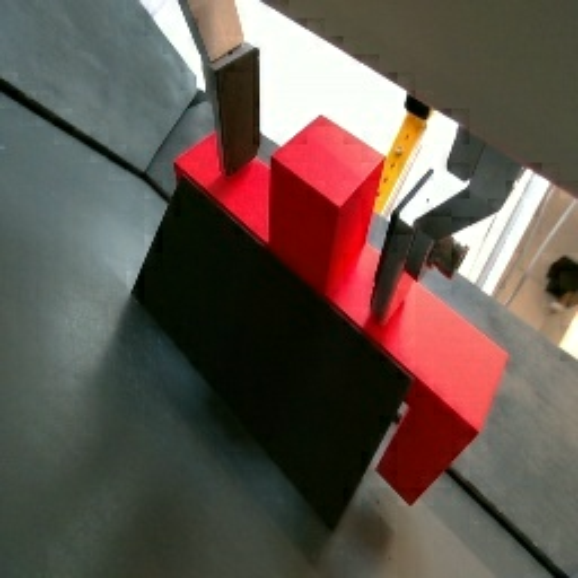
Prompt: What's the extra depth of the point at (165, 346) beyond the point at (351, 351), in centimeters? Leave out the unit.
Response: 2.2

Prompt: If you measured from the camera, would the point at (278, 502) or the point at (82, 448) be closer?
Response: point at (82, 448)

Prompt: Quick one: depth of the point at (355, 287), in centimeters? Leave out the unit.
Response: 14.0

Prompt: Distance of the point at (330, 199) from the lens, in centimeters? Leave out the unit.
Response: 11.4

